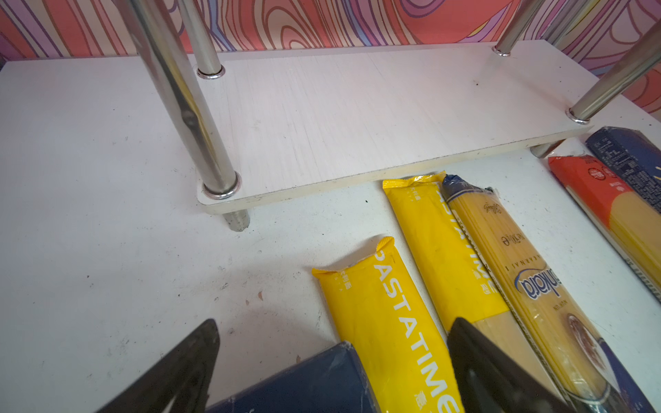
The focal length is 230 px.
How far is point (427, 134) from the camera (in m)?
0.265
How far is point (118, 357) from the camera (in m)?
0.184
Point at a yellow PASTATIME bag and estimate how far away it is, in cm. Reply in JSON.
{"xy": [460, 286], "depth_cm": 21.4}
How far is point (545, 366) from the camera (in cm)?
19.3
